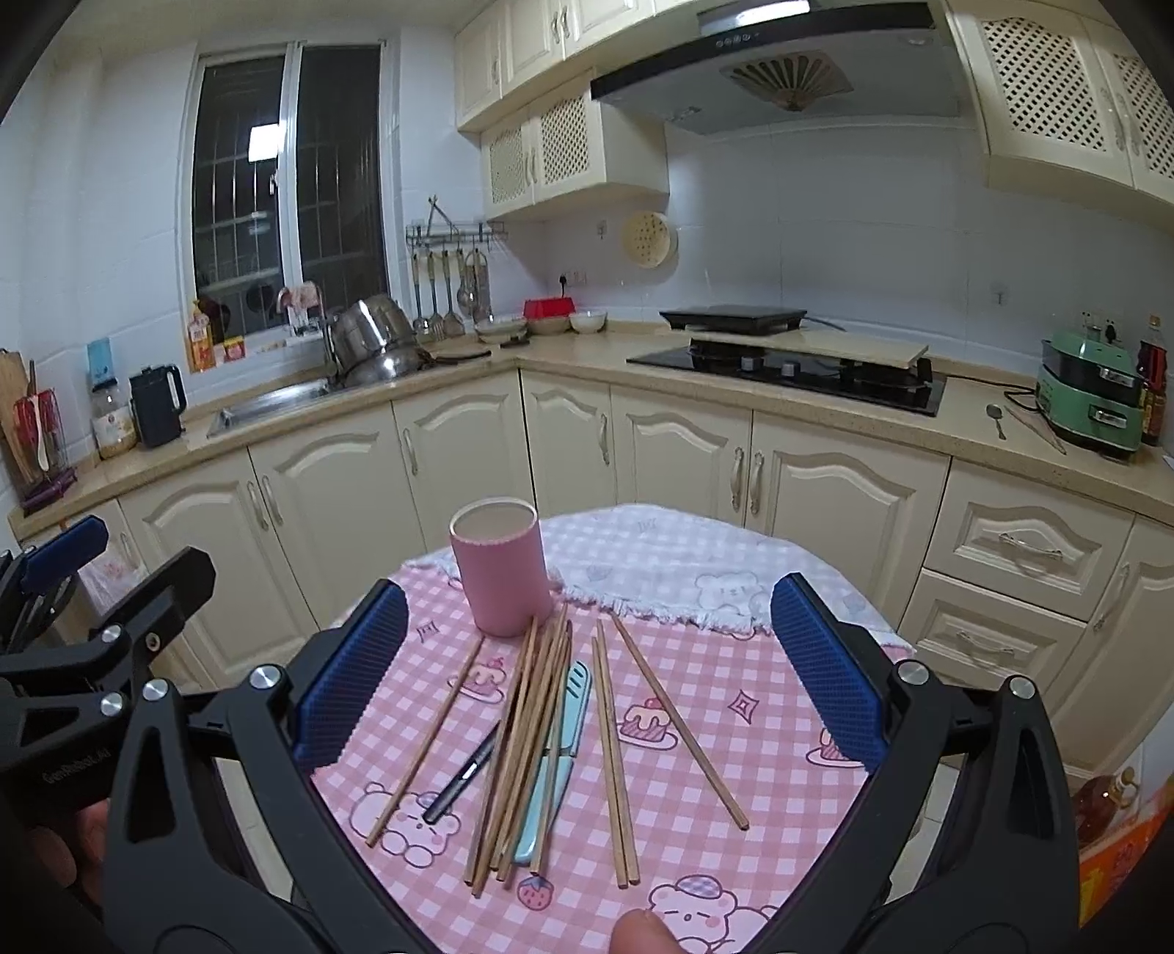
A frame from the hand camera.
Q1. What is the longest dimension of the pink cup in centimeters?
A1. Best guess, 13.4 cm.

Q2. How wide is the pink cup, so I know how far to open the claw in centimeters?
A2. Best guess: 7.6 cm.

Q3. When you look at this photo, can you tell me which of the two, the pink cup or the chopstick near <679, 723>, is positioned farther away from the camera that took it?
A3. That's the pink cup.

